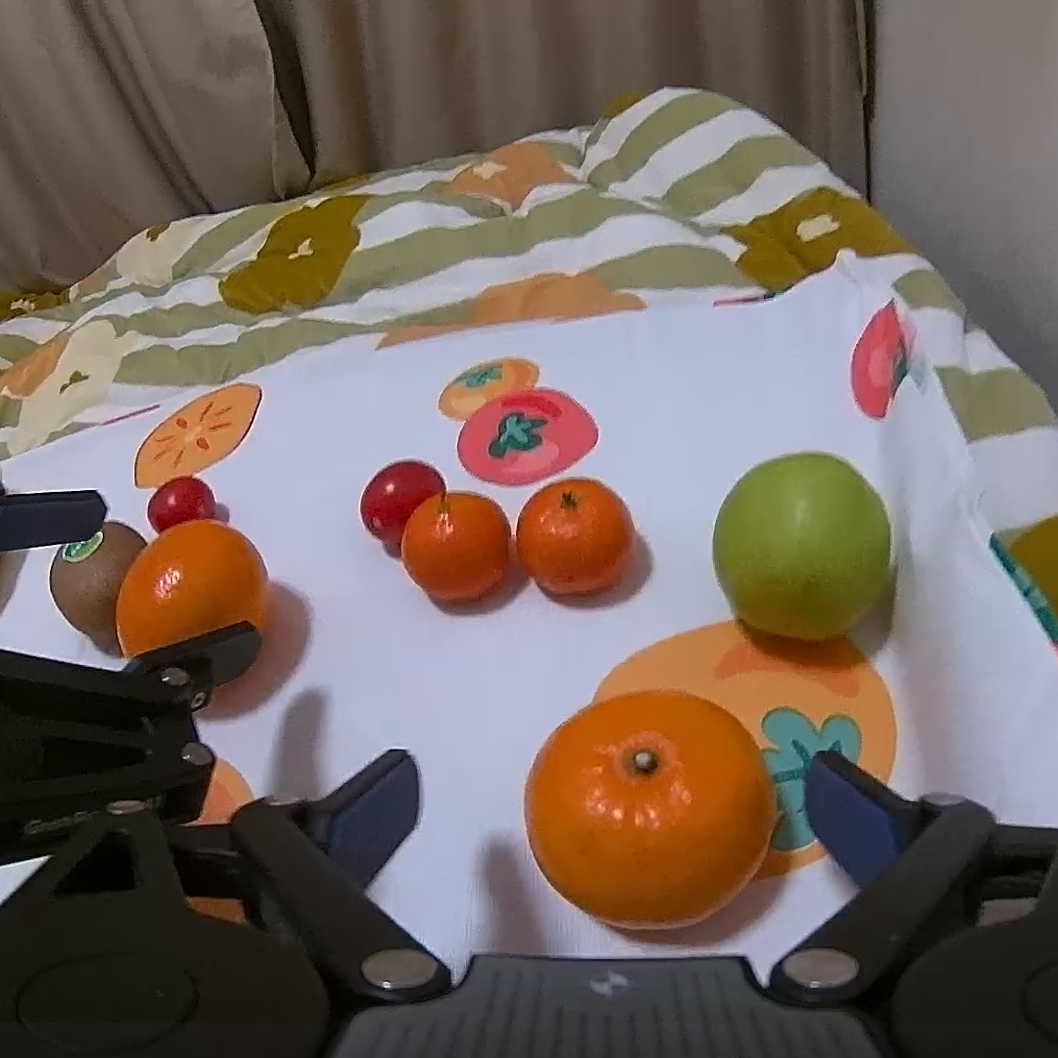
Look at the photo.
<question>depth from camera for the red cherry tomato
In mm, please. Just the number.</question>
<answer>243</answer>
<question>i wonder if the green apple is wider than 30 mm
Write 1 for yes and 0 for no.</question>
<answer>1</answer>
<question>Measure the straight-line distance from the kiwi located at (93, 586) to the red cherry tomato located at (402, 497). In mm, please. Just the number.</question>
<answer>133</answer>
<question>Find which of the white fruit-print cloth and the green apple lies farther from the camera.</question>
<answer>white fruit-print cloth</answer>
